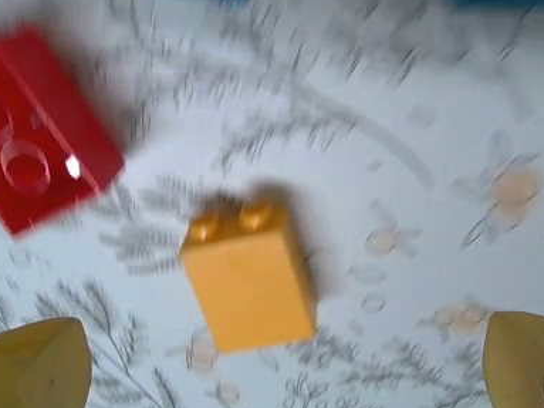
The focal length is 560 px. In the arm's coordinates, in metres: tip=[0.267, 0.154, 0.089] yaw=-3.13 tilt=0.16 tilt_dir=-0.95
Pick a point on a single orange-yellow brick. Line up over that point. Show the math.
Single orange-yellow brick: pixel (247, 275)
Going straight down, the gripper lands at: (305, 173)
Error right in the picture ≈ -0.016 m
Error up in the picture ≈ -0.026 m
Picture right, in the arm's axes = (cos(yaw), sin(yaw)) = (cos(-3.13), sin(-3.13)) = (-1.000, -0.012)
Picture up, in the arm's axes = (-sin(yaw), cos(yaw)) = (0.012, -1.000)
Move = error right · picture right + error up · picture up = -0.016 · (-1.000, -0.012) + (-0.026) · (0.012, -1.000) = (0.016, 0.026) m
Goal = tip + move = (0.267, 0.154) + (0.016, 0.026) = (0.283, 0.180) m
Distance to move = √(0.016² + 0.026²) = 0.031 m
Lined up already (within 0.02 m)? 0.031 ≥ 0.02, so no
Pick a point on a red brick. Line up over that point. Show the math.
Red brick: pixel (13, 130)
Going straight down, the gripper lands at: (305, 173)
Error right in the picture ≈ -0.075 m
Error up in the picture ≈ 0.021 m
Picture right, in the arm's axes = (cos(yaw), sin(yaw)) = (cos(-3.13), sin(-3.13)) = (-1.000, -0.012)
Picture up, in the arm's axes = (-sin(yaw), cos(yaw)) = (0.012, -1.000)
Move = error right · picture right + error up · picture up = -0.075 · (-1.000, -0.012) + 0.021 · (0.012, -1.000) = (0.075, -0.020) m
Goal = tip + move = (0.267, 0.154) + (0.075, -0.020) = (0.342, 0.134) m
Distance to move = √(0.075² + (-0.020)²) = 0.078 m
Lined up already (within 0.02 m)? 0.078 ≥ 0.02, so no
